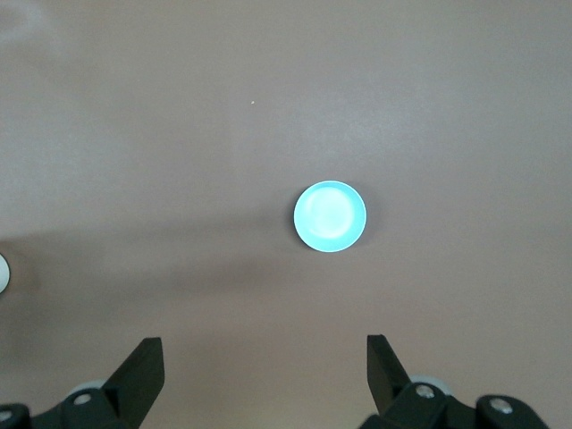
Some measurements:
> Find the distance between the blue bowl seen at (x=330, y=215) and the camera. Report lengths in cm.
60.5 centimetres
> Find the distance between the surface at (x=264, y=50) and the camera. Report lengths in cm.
57.8 centimetres
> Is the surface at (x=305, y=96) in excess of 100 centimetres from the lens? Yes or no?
No
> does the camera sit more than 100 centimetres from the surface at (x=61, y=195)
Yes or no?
No
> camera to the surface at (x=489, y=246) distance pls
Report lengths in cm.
61.6 centimetres
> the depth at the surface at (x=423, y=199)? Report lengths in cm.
60.8 centimetres
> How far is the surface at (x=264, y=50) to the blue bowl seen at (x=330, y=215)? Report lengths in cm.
30.1 centimetres
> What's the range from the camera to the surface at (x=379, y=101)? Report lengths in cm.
58.5 centimetres
